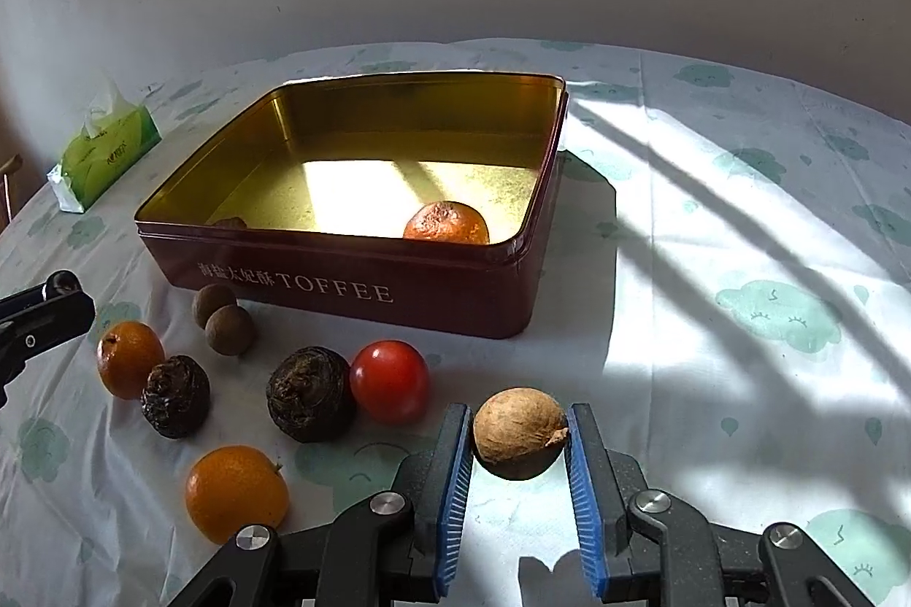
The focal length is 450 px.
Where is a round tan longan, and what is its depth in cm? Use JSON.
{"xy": [520, 432], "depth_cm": 10.6}
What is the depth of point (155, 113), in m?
0.463
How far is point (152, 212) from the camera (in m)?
0.204
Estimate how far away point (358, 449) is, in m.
0.159
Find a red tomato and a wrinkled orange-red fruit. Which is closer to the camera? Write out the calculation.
Red tomato: pixel (389, 378), depth ≈ 15.1 cm
Wrinkled orange-red fruit: pixel (445, 223), depth ≈ 19.3 cm
Compare the depths: 15.1 < 19.3
Closer: red tomato
